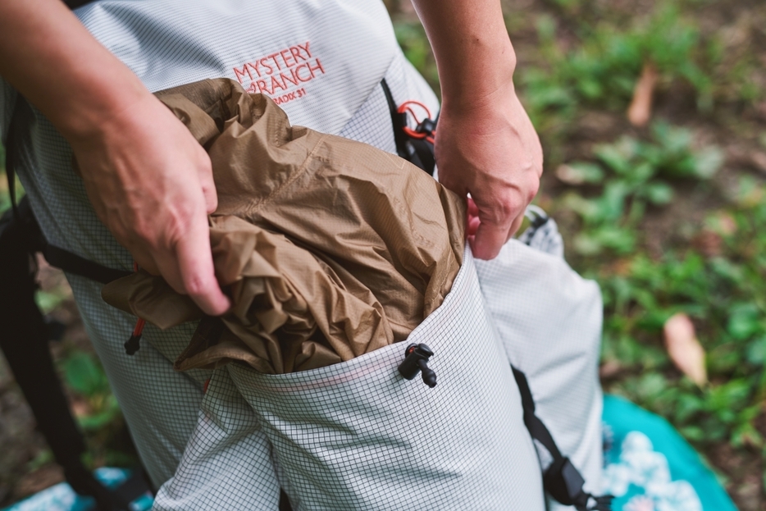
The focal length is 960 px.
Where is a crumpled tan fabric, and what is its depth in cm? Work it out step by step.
Position in the image: (303, 241)
Edges: (210, 216), (451, 283)
Apparent size = √((451 - 210)² + (283 - 216)²) = 250 px
True size ≈ 18.0 cm
Distance from the camera = focal length × true size / apparent size = 960 × 18.0 / 250 = 69.1 cm
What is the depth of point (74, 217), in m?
0.78
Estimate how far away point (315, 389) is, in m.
0.69
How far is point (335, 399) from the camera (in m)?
0.69
